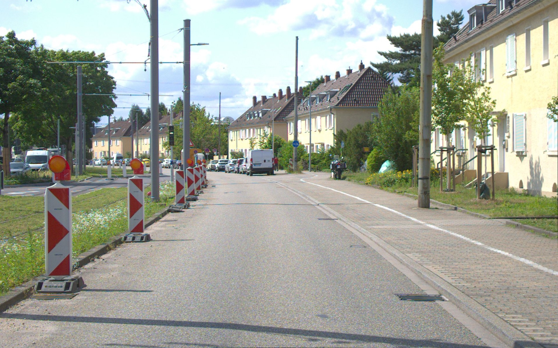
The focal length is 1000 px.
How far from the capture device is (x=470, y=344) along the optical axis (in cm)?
799

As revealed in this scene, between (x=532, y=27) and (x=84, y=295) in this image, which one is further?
(x=532, y=27)

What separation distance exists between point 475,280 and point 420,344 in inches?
150

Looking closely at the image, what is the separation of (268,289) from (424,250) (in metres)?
5.01

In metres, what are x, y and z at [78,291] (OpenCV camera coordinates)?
(-2.26, 1.36, 11.32)

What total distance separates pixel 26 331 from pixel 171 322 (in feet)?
4.08

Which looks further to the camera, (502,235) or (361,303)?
(502,235)

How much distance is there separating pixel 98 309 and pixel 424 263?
5.39 m

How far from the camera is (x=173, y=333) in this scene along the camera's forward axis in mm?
8230

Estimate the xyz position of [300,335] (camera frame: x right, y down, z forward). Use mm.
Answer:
(194, 1353, 8197)

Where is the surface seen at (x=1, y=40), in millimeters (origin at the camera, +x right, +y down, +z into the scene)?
(-16749, -7866, 60391)

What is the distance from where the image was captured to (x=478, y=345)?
804 centimetres

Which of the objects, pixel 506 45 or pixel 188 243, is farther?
pixel 506 45

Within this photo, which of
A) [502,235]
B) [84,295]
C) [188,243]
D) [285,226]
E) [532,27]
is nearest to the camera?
[84,295]

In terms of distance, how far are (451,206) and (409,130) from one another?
17.7 m

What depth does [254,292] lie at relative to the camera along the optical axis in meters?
10.7

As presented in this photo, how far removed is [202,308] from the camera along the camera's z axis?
9605 mm

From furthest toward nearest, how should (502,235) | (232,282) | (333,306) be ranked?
(502,235) → (232,282) → (333,306)

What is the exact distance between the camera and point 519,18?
117 feet

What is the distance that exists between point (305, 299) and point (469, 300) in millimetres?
1674

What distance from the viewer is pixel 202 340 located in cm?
786

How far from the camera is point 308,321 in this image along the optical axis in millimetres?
8838

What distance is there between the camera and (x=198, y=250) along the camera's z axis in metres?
15.6
